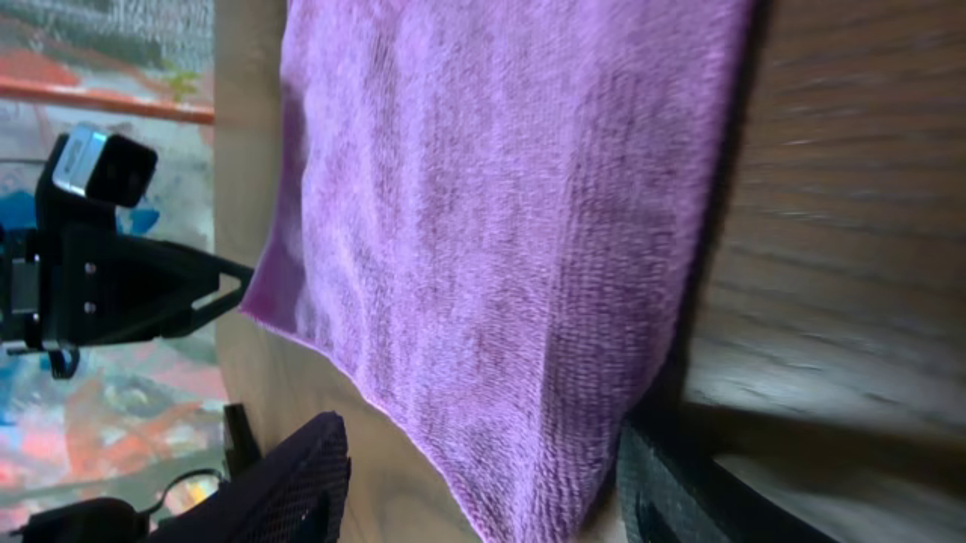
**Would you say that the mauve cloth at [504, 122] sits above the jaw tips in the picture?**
yes

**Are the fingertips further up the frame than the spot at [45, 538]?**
yes

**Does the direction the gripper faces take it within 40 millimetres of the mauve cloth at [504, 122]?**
no

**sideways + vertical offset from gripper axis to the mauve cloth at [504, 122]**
right by 6 millimetres, up by 53 millimetres

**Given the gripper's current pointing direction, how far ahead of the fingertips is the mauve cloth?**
around 56 millimetres

